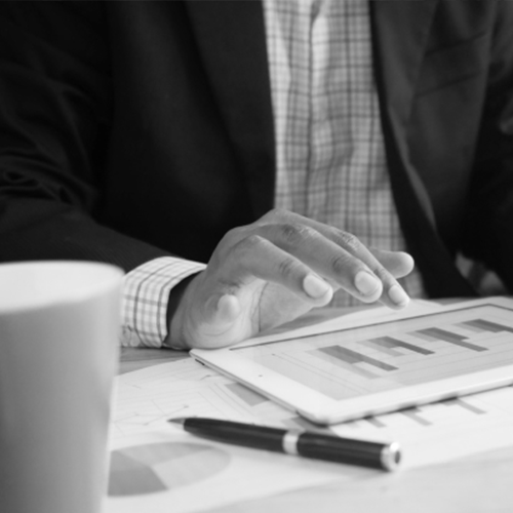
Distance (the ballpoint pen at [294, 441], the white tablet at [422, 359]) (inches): 6
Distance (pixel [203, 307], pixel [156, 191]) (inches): 14
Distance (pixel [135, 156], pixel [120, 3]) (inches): 5
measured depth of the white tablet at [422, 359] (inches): 31
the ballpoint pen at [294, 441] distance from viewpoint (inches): 25
